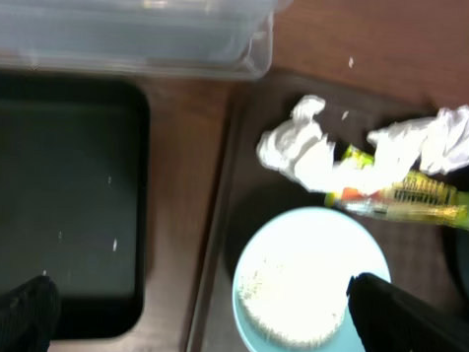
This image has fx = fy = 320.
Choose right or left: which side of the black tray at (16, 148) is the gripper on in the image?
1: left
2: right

2: right

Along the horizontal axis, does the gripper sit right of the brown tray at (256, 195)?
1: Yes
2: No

2: No

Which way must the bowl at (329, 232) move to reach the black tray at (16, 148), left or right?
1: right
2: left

2: left

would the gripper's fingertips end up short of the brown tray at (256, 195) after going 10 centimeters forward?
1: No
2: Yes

2: Yes

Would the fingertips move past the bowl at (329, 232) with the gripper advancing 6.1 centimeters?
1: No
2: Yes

1: No

